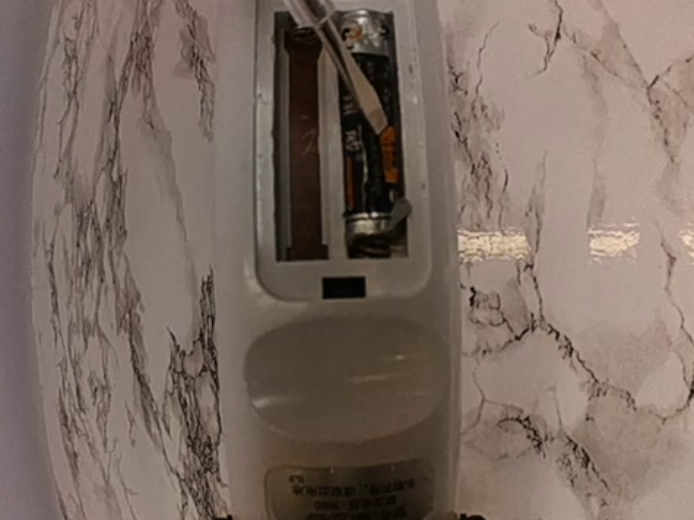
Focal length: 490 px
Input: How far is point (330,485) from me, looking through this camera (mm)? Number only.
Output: 74
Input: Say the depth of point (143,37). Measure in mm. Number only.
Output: 315
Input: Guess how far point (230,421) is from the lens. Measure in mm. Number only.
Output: 79
